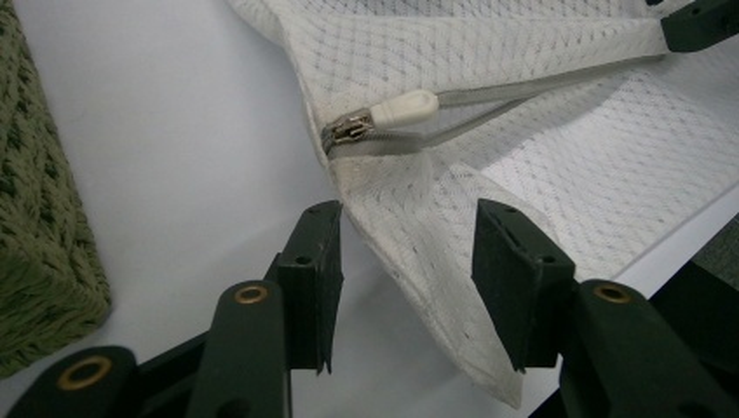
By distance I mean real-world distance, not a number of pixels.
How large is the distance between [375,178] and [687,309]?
0.393 ft

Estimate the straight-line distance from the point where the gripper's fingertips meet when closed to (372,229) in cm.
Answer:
0.9

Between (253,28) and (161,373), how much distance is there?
19.5cm

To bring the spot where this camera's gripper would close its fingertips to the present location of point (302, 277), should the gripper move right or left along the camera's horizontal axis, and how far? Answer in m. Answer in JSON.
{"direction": "left", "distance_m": 0.022}

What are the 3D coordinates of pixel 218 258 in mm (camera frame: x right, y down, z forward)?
(-54, 17, 133)

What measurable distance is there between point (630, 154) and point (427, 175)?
0.10 meters

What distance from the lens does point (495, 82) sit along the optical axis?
16.1 centimetres

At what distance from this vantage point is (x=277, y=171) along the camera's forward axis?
0.15 meters

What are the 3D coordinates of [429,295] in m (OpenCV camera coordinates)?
(0.016, 0.023, 0.101)

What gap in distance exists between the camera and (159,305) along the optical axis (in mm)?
123

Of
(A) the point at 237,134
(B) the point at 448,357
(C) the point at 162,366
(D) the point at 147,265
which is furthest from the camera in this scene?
(A) the point at 237,134

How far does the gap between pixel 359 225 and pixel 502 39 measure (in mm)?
107

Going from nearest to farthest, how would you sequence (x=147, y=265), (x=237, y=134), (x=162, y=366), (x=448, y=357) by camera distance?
1. (x=162, y=366)
2. (x=448, y=357)
3. (x=147, y=265)
4. (x=237, y=134)

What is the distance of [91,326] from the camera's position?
0.369ft

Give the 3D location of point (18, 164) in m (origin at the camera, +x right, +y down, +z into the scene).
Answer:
(-0.102, -0.013, 0.109)

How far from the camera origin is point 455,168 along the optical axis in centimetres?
14.7

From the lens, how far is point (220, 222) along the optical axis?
0.465 ft

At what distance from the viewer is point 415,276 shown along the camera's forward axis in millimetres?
104

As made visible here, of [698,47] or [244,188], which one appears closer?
[244,188]

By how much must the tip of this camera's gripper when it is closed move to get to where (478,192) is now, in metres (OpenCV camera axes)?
(0.030, -0.014, 0.024)

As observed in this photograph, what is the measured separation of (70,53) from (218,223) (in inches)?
5.40

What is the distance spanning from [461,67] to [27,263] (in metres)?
0.15

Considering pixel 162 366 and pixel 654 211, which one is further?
pixel 654 211

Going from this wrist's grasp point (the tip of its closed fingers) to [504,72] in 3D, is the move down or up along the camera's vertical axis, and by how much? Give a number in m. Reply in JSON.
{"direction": "up", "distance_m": 0.067}

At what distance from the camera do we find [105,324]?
0.12 meters

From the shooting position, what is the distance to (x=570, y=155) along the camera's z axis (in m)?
0.16

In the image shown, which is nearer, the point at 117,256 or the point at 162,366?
the point at 162,366
